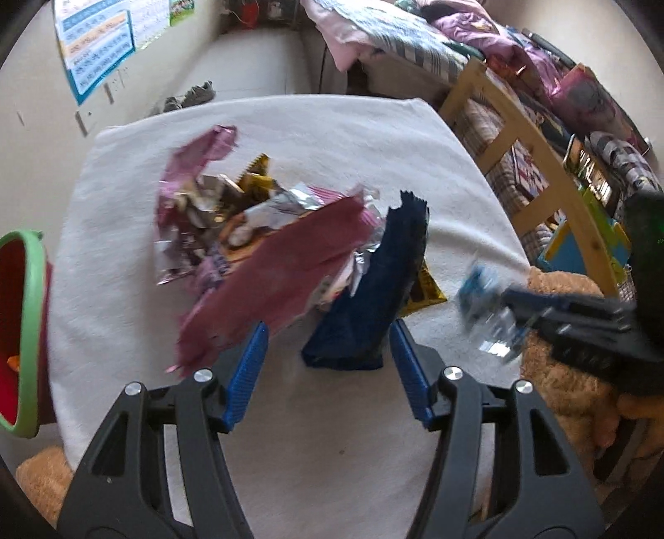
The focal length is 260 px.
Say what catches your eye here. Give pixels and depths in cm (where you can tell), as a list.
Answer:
- bed (394,37)
- white cloth (332,137): 27.0 cm
- wooden rack (554,168)
- maroon wrapper (282,282): 13.0 cm
- dark blue wrapper (373,302): 13.5 cm

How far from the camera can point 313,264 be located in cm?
13.4

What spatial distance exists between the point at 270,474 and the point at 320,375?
86 millimetres

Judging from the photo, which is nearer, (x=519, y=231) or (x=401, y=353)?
(x=401, y=353)

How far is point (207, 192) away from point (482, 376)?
279mm

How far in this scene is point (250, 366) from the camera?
0.285ft

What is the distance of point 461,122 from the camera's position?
20.66 inches

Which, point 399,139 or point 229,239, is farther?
point 399,139

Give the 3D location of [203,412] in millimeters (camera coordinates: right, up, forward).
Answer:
(-36, -42, 56)

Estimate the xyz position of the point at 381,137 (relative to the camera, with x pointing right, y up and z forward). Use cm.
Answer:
(6.3, 15.4, 28.7)

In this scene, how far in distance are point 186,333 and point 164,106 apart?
1169 millimetres

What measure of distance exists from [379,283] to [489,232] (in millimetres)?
214

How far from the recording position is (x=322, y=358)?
0.522 feet

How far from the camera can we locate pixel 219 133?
0.608ft

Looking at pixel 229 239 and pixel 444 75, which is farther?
pixel 444 75

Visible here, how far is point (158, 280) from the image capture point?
0.555 ft

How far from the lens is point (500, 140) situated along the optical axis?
0.407m

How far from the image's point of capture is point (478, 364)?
0.628ft
